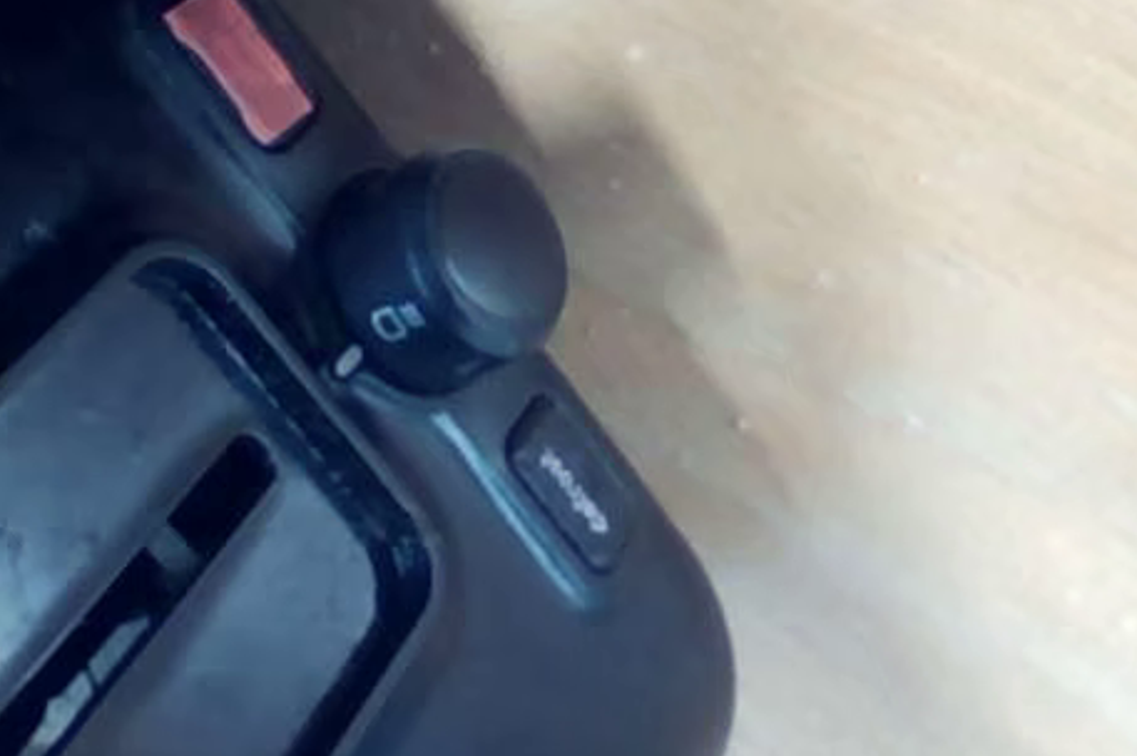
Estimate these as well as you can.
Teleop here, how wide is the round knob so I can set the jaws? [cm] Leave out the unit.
3.7

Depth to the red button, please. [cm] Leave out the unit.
28.1

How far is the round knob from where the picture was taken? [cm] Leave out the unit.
27.4

